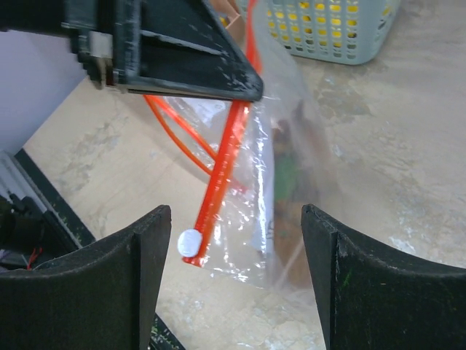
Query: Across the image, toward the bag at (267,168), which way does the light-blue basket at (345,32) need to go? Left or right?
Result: Left.
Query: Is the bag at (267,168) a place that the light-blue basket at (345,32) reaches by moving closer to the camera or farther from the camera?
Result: Closer.
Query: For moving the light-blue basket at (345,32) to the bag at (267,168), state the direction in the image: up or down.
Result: Down.
